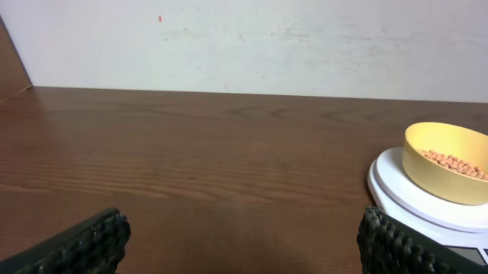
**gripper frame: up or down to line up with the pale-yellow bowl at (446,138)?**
down

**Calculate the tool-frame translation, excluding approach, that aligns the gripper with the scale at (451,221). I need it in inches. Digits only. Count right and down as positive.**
8.5, 4.7

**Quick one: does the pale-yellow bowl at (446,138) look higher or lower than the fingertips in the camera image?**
higher

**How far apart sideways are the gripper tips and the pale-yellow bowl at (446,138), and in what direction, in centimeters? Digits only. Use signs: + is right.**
26.8

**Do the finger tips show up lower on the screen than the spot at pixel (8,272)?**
no

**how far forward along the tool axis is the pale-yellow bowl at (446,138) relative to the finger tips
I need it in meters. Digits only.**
0.223

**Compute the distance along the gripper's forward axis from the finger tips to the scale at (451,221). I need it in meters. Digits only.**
0.122

